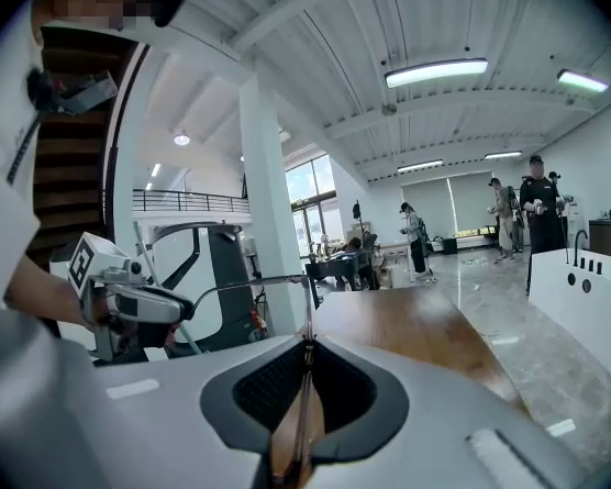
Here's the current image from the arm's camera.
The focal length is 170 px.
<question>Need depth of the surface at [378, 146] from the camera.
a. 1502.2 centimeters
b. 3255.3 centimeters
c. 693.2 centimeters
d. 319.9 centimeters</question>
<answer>d.</answer>
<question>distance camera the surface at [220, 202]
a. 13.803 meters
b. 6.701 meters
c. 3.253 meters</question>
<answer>b.</answer>
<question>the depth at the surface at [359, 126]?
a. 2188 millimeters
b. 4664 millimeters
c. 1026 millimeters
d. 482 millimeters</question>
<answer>a.</answer>
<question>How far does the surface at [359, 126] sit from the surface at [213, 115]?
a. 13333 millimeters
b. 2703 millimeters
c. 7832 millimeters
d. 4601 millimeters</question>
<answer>d.</answer>
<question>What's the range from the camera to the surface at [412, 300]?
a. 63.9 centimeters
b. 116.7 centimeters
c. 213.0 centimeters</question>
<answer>a.</answer>
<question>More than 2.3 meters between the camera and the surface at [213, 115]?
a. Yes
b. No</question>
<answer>a.</answer>
